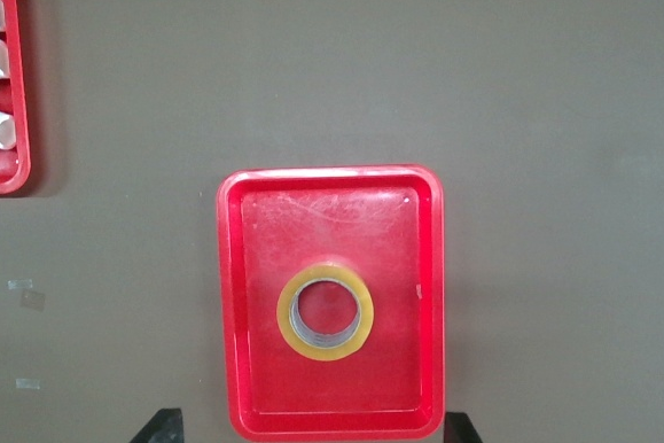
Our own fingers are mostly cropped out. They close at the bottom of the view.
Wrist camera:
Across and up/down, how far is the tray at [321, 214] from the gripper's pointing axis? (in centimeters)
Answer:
Move 1.7 cm to the left and 7.3 cm up.
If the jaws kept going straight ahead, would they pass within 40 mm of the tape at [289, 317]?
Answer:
No.
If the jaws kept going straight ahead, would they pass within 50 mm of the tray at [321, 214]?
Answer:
No.
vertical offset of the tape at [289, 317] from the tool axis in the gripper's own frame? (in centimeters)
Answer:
For the arm to point straight at the tape at [289, 317], its up/down shift in the gripper's frame is 4.5 cm down.
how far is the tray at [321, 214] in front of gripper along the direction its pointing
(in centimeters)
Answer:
Estimated 39.6 cm.
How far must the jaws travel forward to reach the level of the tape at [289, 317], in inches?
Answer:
That'd be 13.6 in.
